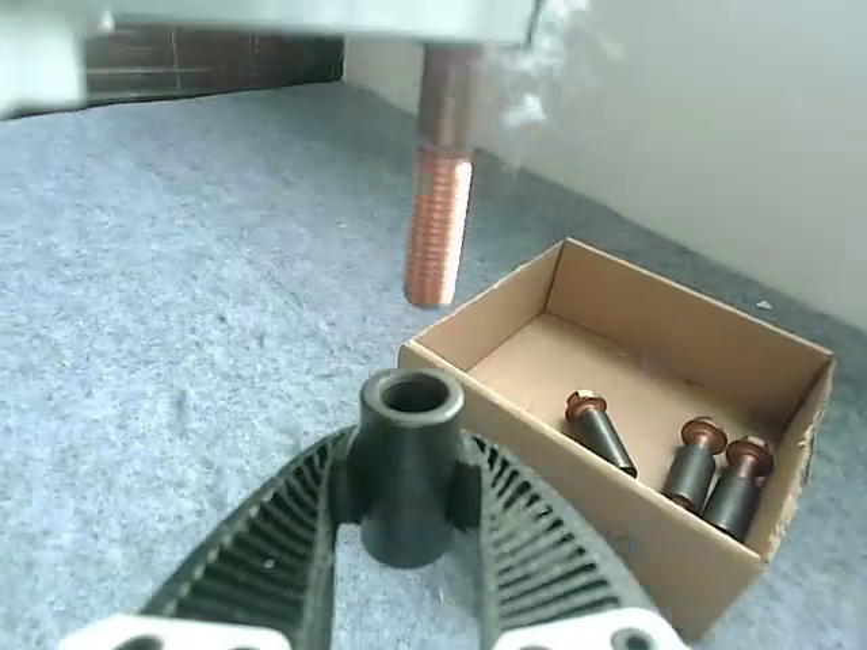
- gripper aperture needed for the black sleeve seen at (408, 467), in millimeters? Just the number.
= 26
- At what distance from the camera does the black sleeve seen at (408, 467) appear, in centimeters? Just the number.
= 10.7
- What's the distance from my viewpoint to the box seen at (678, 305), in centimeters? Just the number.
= 32.9
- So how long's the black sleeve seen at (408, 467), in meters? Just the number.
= 0.038
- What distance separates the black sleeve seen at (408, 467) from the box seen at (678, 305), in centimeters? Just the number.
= 26.0
